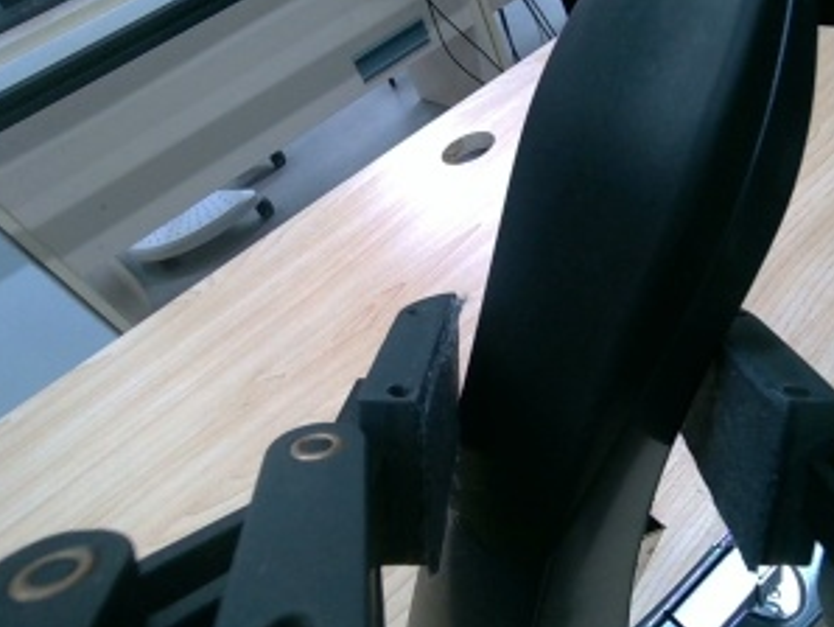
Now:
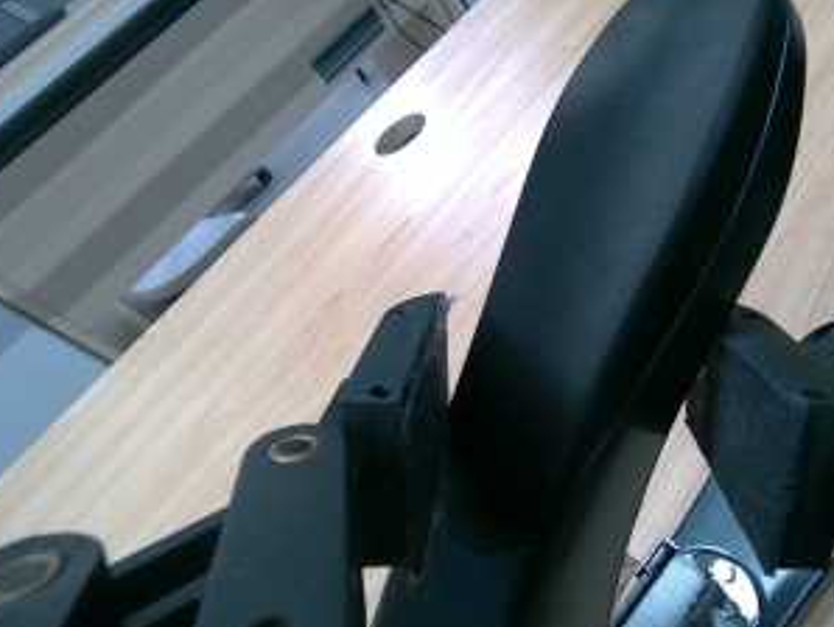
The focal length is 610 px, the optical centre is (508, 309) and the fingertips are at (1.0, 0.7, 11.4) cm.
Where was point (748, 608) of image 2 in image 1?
[790, 597]
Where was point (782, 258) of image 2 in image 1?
[831, 319]
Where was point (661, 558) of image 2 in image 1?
[717, 555]
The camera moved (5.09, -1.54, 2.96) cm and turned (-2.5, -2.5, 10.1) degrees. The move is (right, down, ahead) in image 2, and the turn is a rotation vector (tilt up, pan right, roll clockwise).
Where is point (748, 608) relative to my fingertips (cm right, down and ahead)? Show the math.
Same point in image 1: (790, 597)
Lens distortion: small
Without the rotation = (790, 597) rotated by (2.5, 2.5, -10.1) degrees = (862, 515)
Disparity in x = 862 − 748 = 114 px
Pixels from centre = 862 − 508 = 354 px
Depth = (focal length × move right − pixels from centre × move ahead) ÷ disparity = (610 × 5.09 − 354 × 2.96) ÷ 114 = (3104.9 − 1047.84) ÷ 114 = 2057.06 ÷ 114 = 18.0 cm
Right of the camera = (x − centre x) × depth ÷ focal length = (748 − 508) × 18.0 ÷ 610 = 7.1 cm
Down from the camera = (y − centre y) × depth ÷ focal length = (608 − 309) × 18.0 ÷ 610 = 8.8 cm
From the fingertips = (right, down, depth) − fingertips = (7.1, 8.8, 18.0) − (1.0, 0.7, 11.4) = (6.1, 8.1, 6.6) cm
If I closed now, would that point be between the fingertips? no
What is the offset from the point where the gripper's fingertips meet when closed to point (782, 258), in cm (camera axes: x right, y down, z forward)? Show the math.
Same point in image 1: (831, 319)
Lens distortion: small
Without the rotation = (831, 319) rotated by (2.5, 2.5, -10.1) degrees = (861, 232)
Disparity in x = 861 − 782 = 79 px
Pixels from centre = 861 − 508 = 353 px
Depth = (focal length × move right − pixels from centre × move ahead) ÷ disparity = (610 × 5.09 − 353 × 2.96) ÷ 79 = (3104.9 − 1044.88) ÷ 79 = 2060.02 ÷ 79 = 26.1 cm
Right of the camera = (x − centre x) × depth ÷ focal length = (782 − 508) × 26.1 ÷ 610 = 11.7 cm
Down from the camera = (y − centre y) × depth ÷ focal length = (258 − 309) × 26.1 ÷ 610 = -2.2 cm
From the fingertips = (right, down, depth) − fingertips = (11.7, -2.2, 26.1) − (1.0, 0.7, 11.4) = (10.7, -2.9, 14.7) cm
If I closed now, would that point be between the fingertips? no
